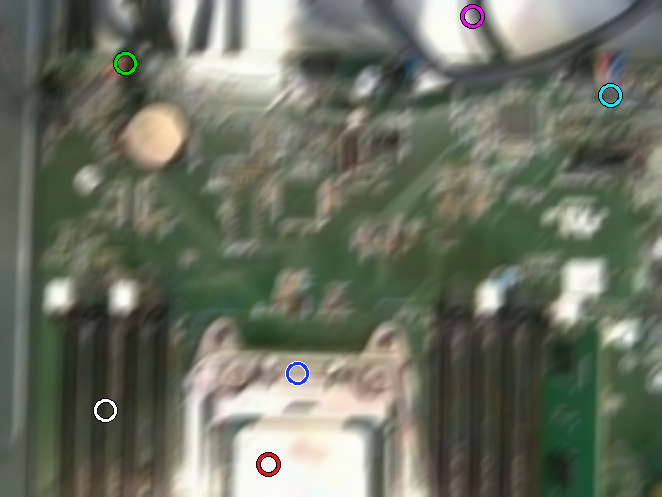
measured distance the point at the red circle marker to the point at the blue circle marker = 31 mm.
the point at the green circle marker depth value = 208 mm.
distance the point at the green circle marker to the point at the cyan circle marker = 163 mm.
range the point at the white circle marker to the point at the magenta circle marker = 187 mm.
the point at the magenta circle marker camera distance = 244 mm.
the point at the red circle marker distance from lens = 213 mm.
